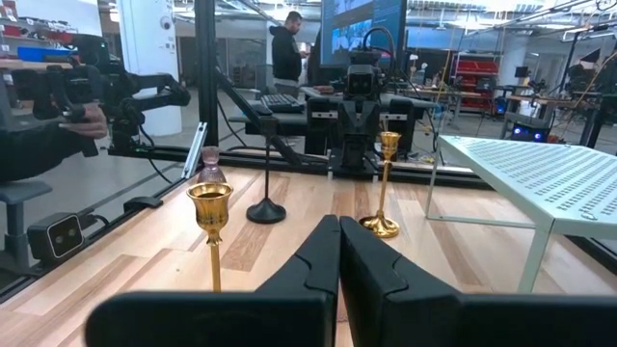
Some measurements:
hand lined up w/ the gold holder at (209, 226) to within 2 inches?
no
